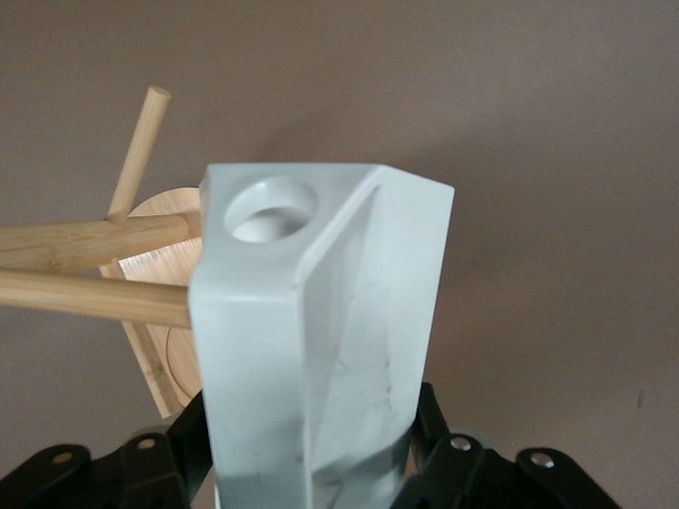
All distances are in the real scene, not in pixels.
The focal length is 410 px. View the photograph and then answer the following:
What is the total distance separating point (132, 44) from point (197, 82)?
6.0cm

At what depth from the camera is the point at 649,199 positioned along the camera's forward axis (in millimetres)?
406

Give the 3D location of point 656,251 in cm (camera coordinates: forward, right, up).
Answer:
(41.4, 31.8, 0.7)

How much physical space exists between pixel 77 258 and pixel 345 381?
0.13 meters

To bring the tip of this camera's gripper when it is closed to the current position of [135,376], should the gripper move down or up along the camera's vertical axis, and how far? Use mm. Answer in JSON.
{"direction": "down", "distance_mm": 46}

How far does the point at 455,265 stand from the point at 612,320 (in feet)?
0.59

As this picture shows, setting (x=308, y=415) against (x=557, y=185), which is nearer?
(x=308, y=415)

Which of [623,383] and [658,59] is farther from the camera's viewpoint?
[623,383]

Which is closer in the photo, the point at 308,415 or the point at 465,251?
the point at 308,415

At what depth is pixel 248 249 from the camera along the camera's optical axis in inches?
3.35

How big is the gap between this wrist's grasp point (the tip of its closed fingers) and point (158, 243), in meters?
0.19

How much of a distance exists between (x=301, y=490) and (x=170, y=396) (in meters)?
0.12

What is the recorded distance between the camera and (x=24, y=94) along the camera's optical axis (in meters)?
0.34

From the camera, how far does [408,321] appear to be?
4.99 inches

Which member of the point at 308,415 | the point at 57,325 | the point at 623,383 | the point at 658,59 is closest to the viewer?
the point at 308,415

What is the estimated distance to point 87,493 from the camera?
3.95 inches

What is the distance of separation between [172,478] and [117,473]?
0.086 feet

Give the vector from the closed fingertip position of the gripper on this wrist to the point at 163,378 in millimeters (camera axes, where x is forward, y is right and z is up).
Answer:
(38, -78, 3)

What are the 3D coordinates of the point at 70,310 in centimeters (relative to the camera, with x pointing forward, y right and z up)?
(10.1, -6.7, -1.3)

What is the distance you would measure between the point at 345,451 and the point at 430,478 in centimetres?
3.9

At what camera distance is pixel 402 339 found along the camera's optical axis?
0.414ft

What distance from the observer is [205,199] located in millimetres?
98

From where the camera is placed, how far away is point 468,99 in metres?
0.37

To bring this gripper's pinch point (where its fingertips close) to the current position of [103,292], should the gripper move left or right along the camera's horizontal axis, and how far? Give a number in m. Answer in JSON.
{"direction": "left", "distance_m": 0.047}

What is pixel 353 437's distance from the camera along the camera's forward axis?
12.4cm

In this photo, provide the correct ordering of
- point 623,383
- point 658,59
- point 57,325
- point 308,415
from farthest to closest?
point 623,383 > point 658,59 > point 57,325 > point 308,415

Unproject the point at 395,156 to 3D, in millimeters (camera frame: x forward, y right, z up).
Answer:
(374, 48, 93)
